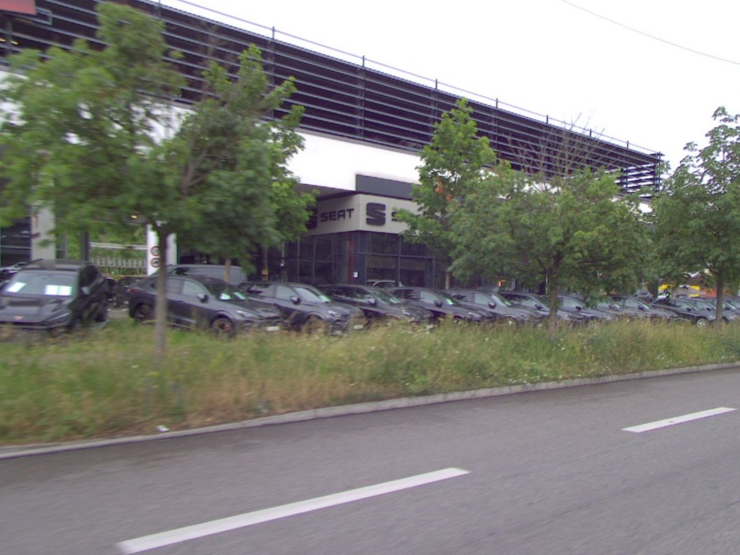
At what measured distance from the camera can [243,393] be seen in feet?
27.9

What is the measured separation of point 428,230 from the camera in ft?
82.9

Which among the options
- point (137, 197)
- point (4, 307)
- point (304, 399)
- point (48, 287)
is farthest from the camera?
point (48, 287)

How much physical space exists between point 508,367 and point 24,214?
8352mm

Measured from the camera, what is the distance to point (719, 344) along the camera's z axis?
1747cm

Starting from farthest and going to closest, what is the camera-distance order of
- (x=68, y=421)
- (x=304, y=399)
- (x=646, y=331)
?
(x=646, y=331), (x=304, y=399), (x=68, y=421)

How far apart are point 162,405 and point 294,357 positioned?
229 centimetres

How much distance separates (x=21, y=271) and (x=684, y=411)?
550 inches

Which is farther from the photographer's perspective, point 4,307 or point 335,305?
point 335,305

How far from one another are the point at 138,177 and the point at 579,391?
8.12 meters

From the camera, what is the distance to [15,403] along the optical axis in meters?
7.26

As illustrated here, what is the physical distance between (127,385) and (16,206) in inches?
96.8

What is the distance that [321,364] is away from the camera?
9.51m

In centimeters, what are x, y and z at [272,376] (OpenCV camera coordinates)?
(-142, 141, 908)

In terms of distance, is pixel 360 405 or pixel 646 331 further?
pixel 646 331

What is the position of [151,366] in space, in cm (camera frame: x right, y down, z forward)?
(-294, 116, 842)

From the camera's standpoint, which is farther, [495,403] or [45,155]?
[495,403]

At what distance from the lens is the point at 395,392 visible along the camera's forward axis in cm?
962

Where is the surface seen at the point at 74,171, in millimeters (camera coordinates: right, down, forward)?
(-3665, -1260, 7943)

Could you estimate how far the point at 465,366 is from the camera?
11091mm

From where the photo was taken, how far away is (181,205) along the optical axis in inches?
328

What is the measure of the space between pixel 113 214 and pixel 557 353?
9483 millimetres

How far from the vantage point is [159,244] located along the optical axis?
9.08 meters
